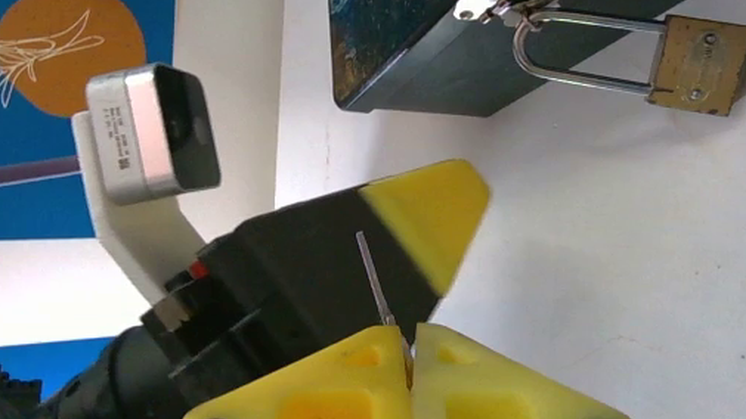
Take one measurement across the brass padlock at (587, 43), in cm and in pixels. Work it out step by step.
Physical size: about 9.2 cm
Edge pixels: (455, 17), (741, 73)
Size in the image = sqrt((741 - 455)^2 + (73 - 17)^2) = 291 px
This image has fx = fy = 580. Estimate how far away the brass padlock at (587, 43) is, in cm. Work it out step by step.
Distance = focal length * physical size / size in the image = 580 * 9.2 / 291 = 18.3 cm
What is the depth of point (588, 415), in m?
0.065
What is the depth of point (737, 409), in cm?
18.5
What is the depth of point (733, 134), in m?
0.190
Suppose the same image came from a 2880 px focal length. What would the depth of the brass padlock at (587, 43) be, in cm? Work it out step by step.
Distance = focal length * physical size / size in the image = 2880 * 9.2 / 291 = 91.1 cm
